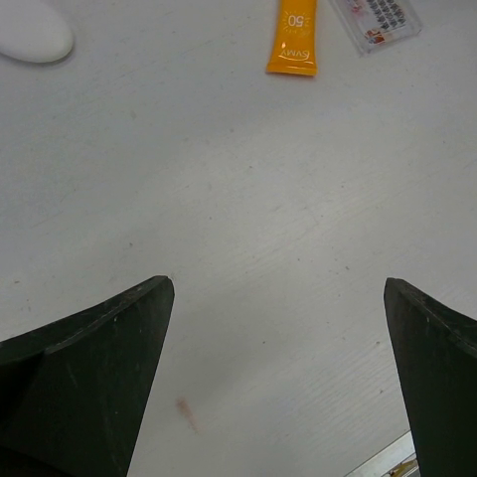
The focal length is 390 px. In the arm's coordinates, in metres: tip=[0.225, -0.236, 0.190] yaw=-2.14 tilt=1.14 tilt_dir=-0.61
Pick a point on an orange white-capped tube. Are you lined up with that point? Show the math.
Orange white-capped tube: pixel (294, 45)
Going straight down, the gripper lands at: (268, 316)
Error right in the picture ≈ 0.018 m
Error up in the picture ≈ 0.242 m
Picture right, in the arm's axes = (cos(yaw), sin(yaw)) = (cos(-2.14), sin(-2.14)) = (-0.539, -0.842)
Picture up, in the arm's axes = (-sin(yaw), cos(yaw)) = (0.842, -0.539)
Move = error right · picture right + error up · picture up = 0.018 · (-0.539, -0.842) + 0.242 · (0.842, -0.539) = (0.194, -0.146) m
Goal = tip + move = (0.225, -0.236) + (0.194, -0.146) = (0.419, -0.382) m
Length of the move = √(0.194² + (-0.146)²) = 0.243 m
Lined up (within 0.02 m)? 0.243 ≥ 0.02, so no
